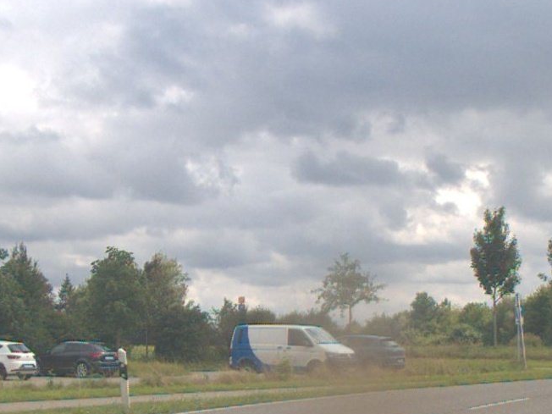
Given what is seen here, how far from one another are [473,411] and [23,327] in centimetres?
3809

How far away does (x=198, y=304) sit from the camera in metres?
72.8

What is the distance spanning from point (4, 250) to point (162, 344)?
15.1 metres

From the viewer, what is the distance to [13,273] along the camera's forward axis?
59180 mm

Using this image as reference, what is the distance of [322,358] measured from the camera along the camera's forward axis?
47554 mm

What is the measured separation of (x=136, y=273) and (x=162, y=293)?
1.59m

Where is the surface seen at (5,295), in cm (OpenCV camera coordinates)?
(-1155, 361, 5783)

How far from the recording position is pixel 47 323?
2761 inches

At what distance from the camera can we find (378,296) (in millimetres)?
75182

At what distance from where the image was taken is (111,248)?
198ft

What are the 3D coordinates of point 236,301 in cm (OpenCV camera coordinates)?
(-207, 479, 7232)

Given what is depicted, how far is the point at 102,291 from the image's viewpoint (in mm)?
60275

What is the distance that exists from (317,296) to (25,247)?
51.4ft

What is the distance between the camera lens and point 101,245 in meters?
60.8

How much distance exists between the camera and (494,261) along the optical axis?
7487cm

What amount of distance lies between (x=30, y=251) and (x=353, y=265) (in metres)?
17.3

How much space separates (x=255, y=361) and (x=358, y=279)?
23.8m

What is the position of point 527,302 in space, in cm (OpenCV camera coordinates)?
(1255, 459, 6917)
